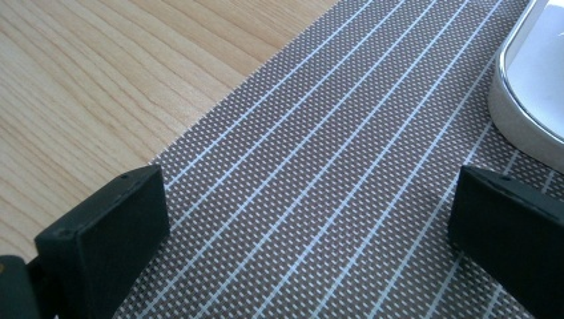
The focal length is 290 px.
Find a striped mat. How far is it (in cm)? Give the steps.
Location: (346, 165)
Opposite edges: (154, 159), (534, 159)
Apparent size = 534 - 154 = 380 px
Actual size ~ 14.0 cm
Depth = focal length * actual size / apparent size = 290 * 14.0 / 380 = 10.7 cm
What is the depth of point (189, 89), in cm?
12.3
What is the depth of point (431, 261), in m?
0.090
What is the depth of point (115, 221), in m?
0.062
